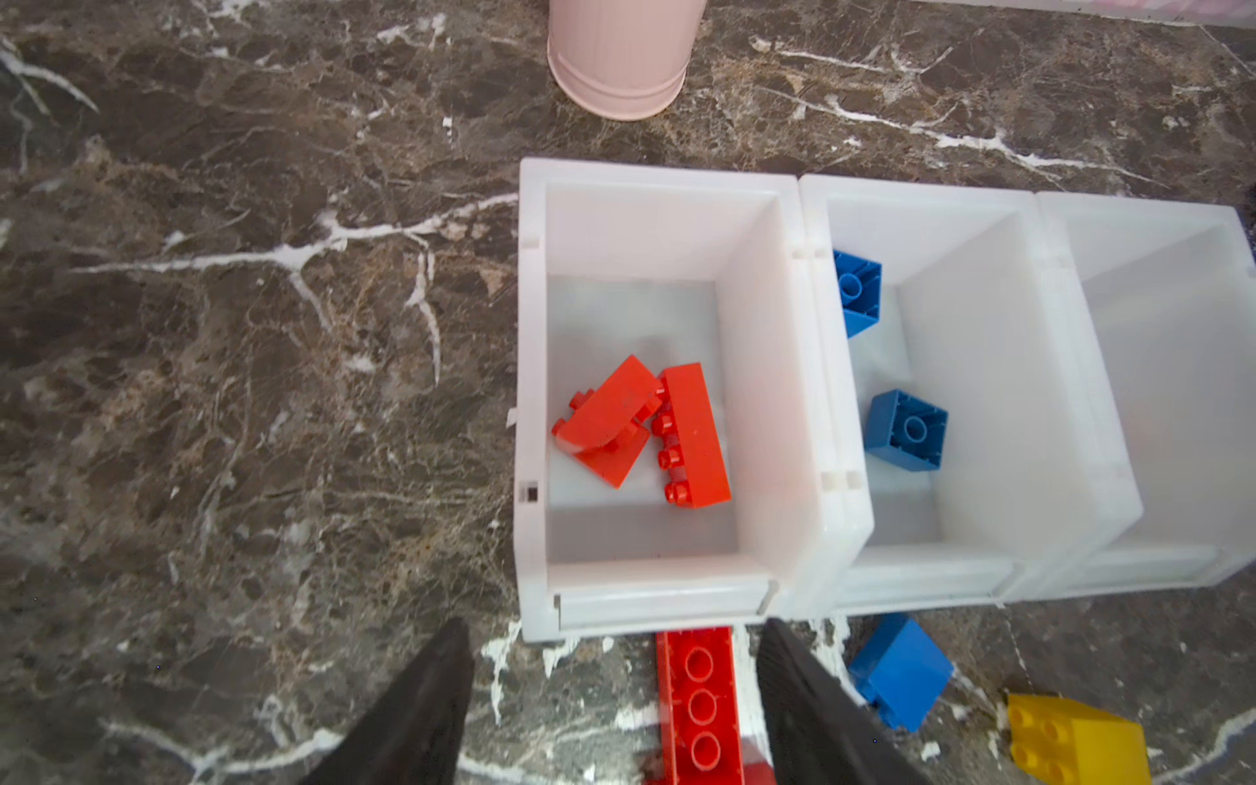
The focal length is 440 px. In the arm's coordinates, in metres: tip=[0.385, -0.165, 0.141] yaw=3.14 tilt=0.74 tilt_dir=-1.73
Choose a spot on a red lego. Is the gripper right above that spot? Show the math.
Red lego: pixel (691, 456)
Spot straight below the gripper: (577, 586)
Offset right in the picture ≈ 0.054 m
Offset up in the picture ≈ 0.050 m
Picture right, in the arm's axes = (cos(yaw), sin(yaw)) = (cos(3.14), sin(3.14)) = (-1.000, 0.002)
Picture up, in the arm's axes = (-sin(yaw), cos(yaw)) = (-0.002, -1.000)
Move = offset right × picture right + offset up × picture up = 0.054 × (-1.000, 0.002) + 0.050 × (-0.002, -1.000) = (-0.054, -0.050) m
Goal = tip + move = (0.385, -0.165) + (-0.054, -0.050) = (0.331, -0.215) m
Distance to move = √((-0.054)² + (-0.050)²) = 0.074 m
Lined up (within 0.02 m)? 0.074 ≥ 0.02, so no
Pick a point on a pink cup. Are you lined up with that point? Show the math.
Pink cup: pixel (621, 44)
Spot straight below the gripper: (577, 586)
Offset right in the picture ≈ 0.021 m
Offset up in the picture ≈ 0.257 m
Picture right, in the arm's axes = (cos(yaw), sin(yaw)) = (cos(3.14), sin(3.14)) = (-1.000, 0.002)
Picture up, in the arm's axes = (-sin(yaw), cos(yaw)) = (-0.002, -1.000)
Move = offset right × picture right + offset up × picture up = 0.021 × (-1.000, 0.002) + 0.257 × (-0.002, -1.000) = (-0.022, -0.257) m
Goal = tip + move = (0.385, -0.165) + (-0.022, -0.257) = (0.363, -0.422) m
Distance to move = √((-0.022)² + (-0.257)²) = 0.258 m
Lined up (within 0.02 m)? 0.258 ≥ 0.02, so no
